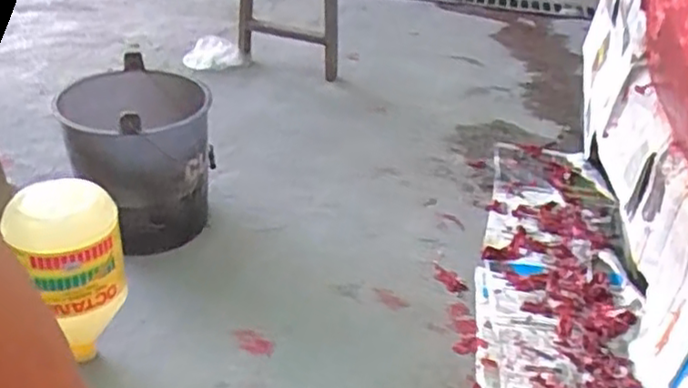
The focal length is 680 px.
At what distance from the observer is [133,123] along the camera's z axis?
119.1 cm

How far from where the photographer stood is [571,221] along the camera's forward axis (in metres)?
1.51

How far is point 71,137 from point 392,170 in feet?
2.46

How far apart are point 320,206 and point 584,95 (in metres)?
0.89

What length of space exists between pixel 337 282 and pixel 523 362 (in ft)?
1.25

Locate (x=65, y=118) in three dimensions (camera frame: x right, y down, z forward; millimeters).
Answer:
(-508, -137, 1235)

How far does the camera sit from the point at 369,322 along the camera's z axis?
1.23 m

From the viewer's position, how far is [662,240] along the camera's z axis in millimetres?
1135

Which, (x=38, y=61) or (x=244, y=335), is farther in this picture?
(x=38, y=61)

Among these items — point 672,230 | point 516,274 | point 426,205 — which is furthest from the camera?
point 426,205

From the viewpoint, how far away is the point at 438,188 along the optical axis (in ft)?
5.34

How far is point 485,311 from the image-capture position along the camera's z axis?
4.131 feet

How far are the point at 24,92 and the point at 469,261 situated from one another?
1447 mm

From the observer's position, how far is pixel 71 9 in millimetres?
2680

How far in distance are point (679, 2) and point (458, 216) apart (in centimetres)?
61.0

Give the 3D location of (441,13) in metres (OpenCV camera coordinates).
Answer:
(0.385, -0.710, 2.667)

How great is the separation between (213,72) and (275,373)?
1.28m

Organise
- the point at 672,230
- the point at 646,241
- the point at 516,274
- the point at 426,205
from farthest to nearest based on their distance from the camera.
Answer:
the point at 426,205, the point at 516,274, the point at 646,241, the point at 672,230

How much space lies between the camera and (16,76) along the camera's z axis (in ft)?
6.79

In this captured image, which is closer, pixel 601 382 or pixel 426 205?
pixel 601 382

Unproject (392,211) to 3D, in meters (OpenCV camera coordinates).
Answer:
(0.109, 0.040, 1.521)

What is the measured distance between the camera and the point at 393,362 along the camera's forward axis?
1.15m

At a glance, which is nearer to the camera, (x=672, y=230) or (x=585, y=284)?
(x=672, y=230)
